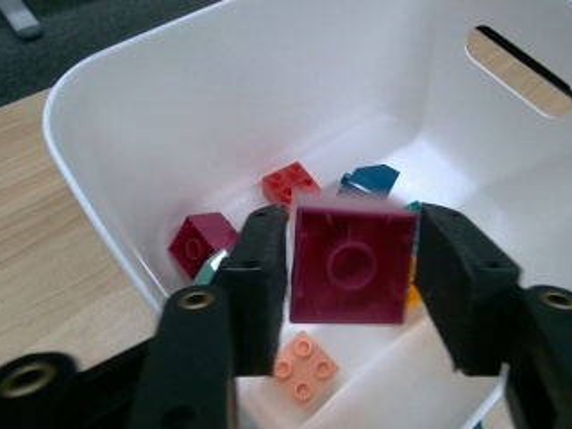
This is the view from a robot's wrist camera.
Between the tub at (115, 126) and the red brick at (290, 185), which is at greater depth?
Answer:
The red brick
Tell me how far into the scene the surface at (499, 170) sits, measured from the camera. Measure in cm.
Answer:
28.7 cm
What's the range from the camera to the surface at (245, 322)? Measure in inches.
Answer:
3.0 in
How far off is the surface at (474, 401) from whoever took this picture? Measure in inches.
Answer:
4.6 in
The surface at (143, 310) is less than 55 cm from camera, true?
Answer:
Yep
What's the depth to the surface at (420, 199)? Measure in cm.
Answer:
30.2 cm
